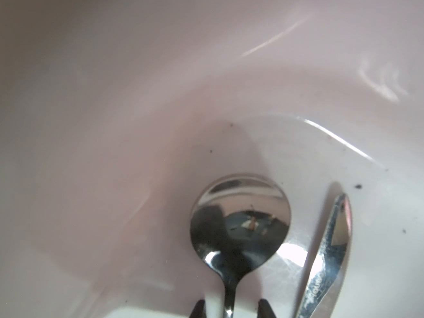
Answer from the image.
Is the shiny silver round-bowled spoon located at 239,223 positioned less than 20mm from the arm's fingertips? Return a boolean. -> False
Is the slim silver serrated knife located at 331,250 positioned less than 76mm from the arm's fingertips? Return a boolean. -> True
